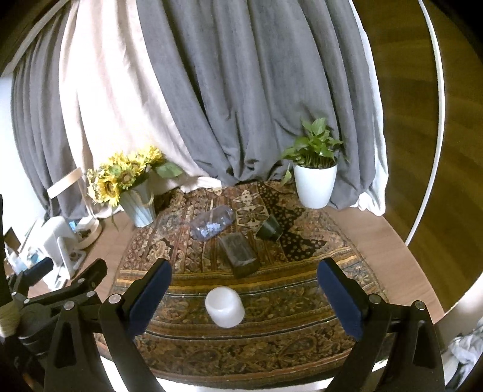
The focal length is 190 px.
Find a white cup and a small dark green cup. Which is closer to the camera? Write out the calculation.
White cup: at (225, 306), depth ≈ 28.2 cm
Small dark green cup: at (268, 228), depth ≈ 46.0 cm
Comparison: 28.2 < 46.0
Answer: white cup
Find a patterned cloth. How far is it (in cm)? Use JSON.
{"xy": [271, 346], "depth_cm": 25.7}
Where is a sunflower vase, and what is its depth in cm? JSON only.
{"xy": [137, 205], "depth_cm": 55.6}
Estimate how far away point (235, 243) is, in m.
0.426
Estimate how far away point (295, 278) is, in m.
0.376
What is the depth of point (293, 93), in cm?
47.0
